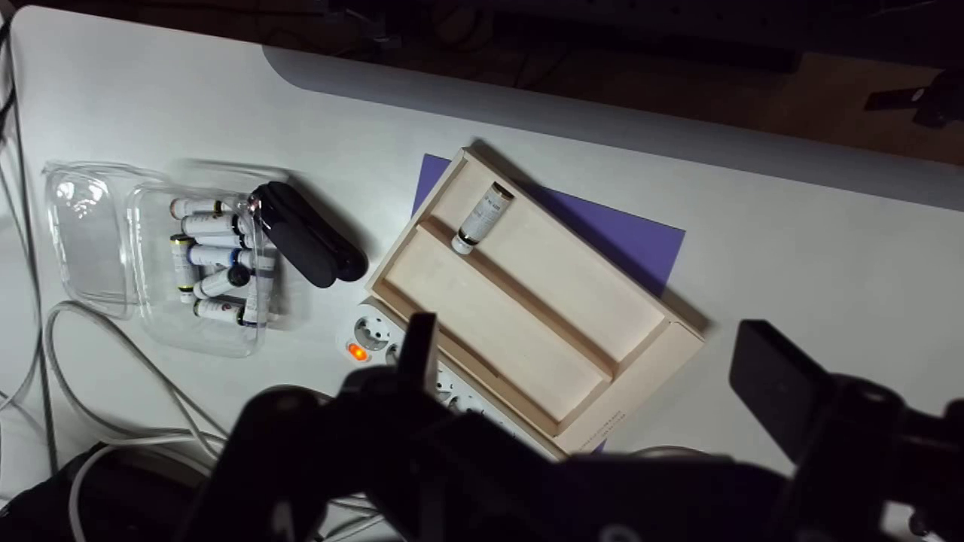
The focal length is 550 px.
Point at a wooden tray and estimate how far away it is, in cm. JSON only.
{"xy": [567, 341], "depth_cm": 54.4}
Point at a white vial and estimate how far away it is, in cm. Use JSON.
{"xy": [493, 204], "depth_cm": 51.1}
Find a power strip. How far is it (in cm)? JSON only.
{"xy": [370, 337], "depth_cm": 58.7}
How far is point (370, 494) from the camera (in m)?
0.116
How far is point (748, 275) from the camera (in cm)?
50.0
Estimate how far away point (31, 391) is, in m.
0.767
